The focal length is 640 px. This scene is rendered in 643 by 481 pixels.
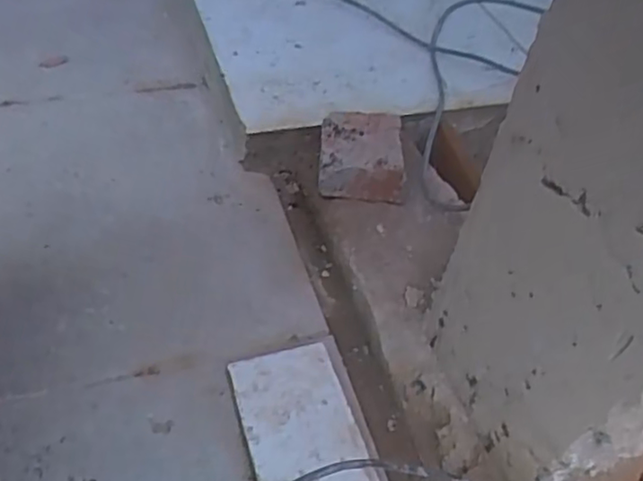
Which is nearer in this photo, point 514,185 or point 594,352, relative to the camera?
point 594,352

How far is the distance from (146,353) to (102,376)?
41 millimetres

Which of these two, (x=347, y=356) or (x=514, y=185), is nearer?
(x=514, y=185)

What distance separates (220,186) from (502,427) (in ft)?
1.334

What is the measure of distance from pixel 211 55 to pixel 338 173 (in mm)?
312

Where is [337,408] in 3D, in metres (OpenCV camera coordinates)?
(0.013, 0.140, 0.533)

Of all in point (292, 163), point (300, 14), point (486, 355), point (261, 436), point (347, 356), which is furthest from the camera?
point (300, 14)

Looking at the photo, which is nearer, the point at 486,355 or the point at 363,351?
the point at 486,355

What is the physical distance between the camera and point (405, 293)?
1.884ft

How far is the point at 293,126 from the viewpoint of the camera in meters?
0.705

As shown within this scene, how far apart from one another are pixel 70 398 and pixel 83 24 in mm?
643

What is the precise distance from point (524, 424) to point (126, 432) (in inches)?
11.98

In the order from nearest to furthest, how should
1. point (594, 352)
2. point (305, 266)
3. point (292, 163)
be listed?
1. point (594, 352)
2. point (305, 266)
3. point (292, 163)

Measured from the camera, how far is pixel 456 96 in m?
0.753

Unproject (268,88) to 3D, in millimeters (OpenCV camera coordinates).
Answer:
(-62, -177, 747)

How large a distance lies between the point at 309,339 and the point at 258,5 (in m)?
0.508

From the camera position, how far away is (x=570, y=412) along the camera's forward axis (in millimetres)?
379

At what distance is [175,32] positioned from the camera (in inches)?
34.87

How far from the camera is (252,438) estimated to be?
1.673 feet

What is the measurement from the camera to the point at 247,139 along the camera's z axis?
699 mm

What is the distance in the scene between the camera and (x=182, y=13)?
892mm

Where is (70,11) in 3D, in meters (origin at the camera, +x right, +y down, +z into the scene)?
(-0.381, -0.348, 0.975)

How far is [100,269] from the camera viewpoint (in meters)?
0.627
